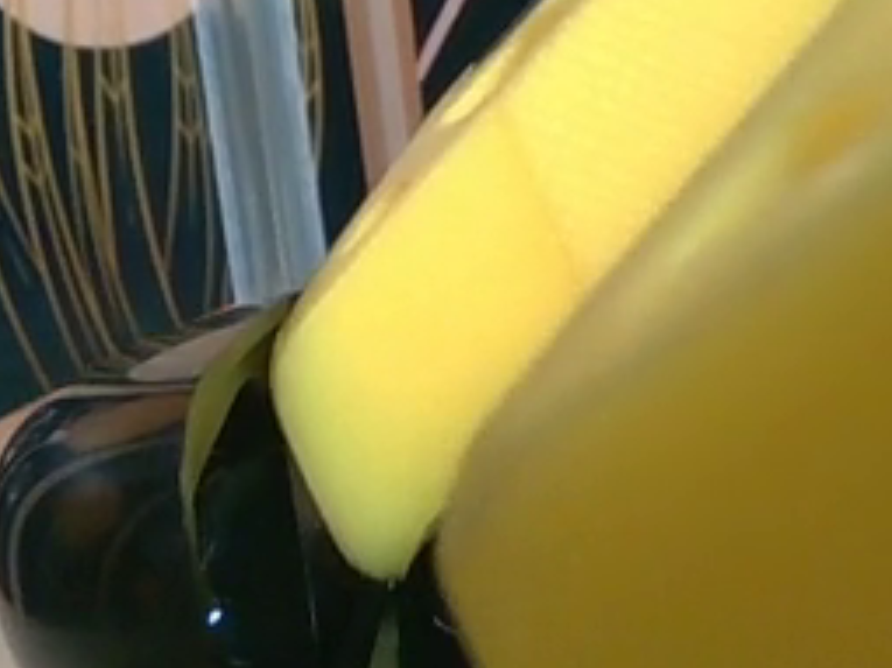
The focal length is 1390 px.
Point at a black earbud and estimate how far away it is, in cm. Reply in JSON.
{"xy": [183, 606], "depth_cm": 6.3}
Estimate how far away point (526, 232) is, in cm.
8.0
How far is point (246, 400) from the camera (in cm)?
7.2
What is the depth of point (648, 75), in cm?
8.4
